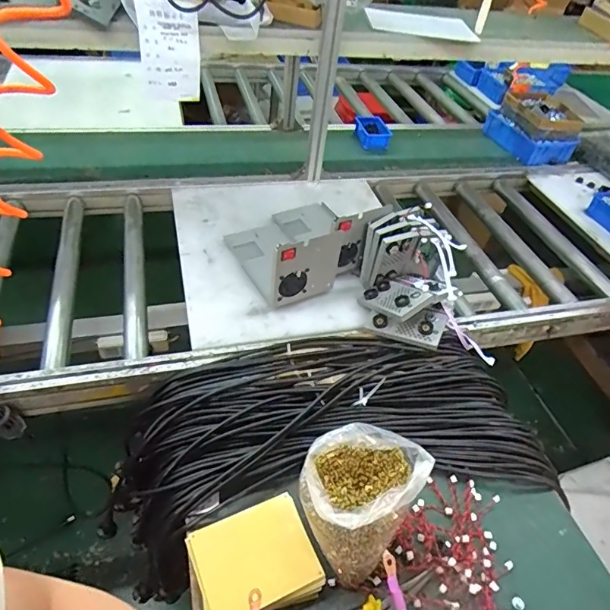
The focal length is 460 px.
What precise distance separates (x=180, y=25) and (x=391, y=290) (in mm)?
775

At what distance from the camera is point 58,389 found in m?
0.82

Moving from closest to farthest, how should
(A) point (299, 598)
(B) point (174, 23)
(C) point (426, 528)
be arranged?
(A) point (299, 598) → (C) point (426, 528) → (B) point (174, 23)

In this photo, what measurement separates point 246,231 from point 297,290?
272 millimetres

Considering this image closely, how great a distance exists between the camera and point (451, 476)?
77.8cm

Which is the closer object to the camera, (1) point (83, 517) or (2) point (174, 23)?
(2) point (174, 23)

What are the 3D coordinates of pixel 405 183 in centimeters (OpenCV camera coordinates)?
(32.2, -38.8, 148.6)

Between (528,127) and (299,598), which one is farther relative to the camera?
(528,127)

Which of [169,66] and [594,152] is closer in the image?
[169,66]

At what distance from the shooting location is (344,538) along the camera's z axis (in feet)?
2.02

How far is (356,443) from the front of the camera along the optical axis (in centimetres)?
68.4

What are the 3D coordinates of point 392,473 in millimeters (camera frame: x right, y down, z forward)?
(129, 248, 681)

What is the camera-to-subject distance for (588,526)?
133.8cm

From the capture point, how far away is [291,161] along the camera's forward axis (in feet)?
4.70

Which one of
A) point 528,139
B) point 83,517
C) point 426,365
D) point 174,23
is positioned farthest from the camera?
point 528,139

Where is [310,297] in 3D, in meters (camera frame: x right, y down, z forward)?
(0.013, -0.016, 1.035)

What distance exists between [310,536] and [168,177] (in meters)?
1.03

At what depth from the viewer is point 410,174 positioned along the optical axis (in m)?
1.50

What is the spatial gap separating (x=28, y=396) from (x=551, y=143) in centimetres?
171.4

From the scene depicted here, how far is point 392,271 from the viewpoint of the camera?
107.9 centimetres

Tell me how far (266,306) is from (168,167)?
23.14 inches

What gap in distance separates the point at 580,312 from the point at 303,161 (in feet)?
2.82

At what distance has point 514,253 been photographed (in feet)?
4.30
